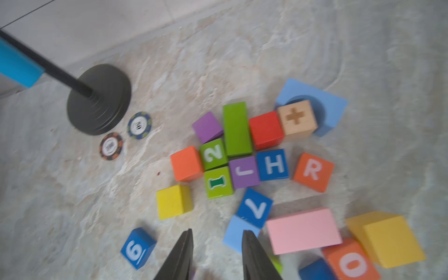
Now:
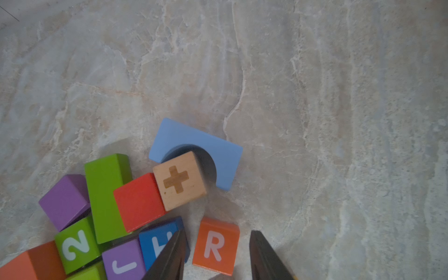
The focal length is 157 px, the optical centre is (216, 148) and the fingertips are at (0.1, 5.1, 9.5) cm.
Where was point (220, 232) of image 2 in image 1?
[319, 161]
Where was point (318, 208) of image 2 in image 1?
[403, 164]
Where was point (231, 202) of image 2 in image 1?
[323, 149]
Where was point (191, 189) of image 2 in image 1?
[305, 123]
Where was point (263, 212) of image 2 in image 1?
[351, 159]
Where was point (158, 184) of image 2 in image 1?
[281, 118]
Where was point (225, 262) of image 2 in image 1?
[319, 183]
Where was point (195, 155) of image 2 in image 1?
[310, 102]
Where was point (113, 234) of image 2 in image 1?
[239, 149]
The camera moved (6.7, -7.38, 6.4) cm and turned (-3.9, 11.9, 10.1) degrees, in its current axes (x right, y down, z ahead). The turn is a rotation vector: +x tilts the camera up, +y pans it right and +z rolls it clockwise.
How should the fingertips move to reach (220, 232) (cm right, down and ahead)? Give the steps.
Same point in image 1: (319, 161)
Lens distortion: small
Without the rotation = (319, 161) rotated by (3.9, -11.9, -10.1) degrees = (277, 136)
Disparity in y = 136 − 232 = -96 px
Pixels from centre = 136 − 148 = -12 px
Depth = (focal length × move down − pixels from centre × move ahead) ÷ disparity = (157 × (-7.38) − (-12) × 6.4) ÷ (-96) = (-1158.66 − (-76.8)) ÷ (-96) = -1081.86 ÷ (-96) = 11.3 cm
Right of the camera ≈ 0.3 cm
Down from the camera ≈ 5.7 cm
From the fingertips = (right, down, depth) − fingertips = (0.3, 5.7, 11.3) − (0.1, 5.1, 9.5) = (0.2, 0.6, 1.8) cm
Would the fingertips close on that exact spot? maybe
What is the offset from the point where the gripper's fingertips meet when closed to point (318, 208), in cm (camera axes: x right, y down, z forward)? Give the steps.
Same point in image 1: (403, 164)
Lens distortion: small
Without the rotation = (403, 164) rotated by (3.9, -11.9, -10.1) degrees = (338, 127)
Disparity in y = 127 − 208 = -81 px
Pixels from centre = 127 − 148 = -21 px
Depth = (focal length × move down − pixels from centre × move ahead) ÷ disparity = (157 × (-7.38) − (-21) × 6.4) ÷ (-81) = (-1158.66 − (-134.4)) ÷ (-81) = -1024.26 ÷ (-81) = 12.6 cm
Right of the camera ≈ 8.1 cm
Down from the camera ≈ 4.5 cm
From the fingertips = (right, down, depth) − fingertips = (8.1, 4.5, 12.6) − (0.1, 5.1, 9.5) = (8.0, -0.6, 3.1) cm
Would the fingertips close on that exact spot? no
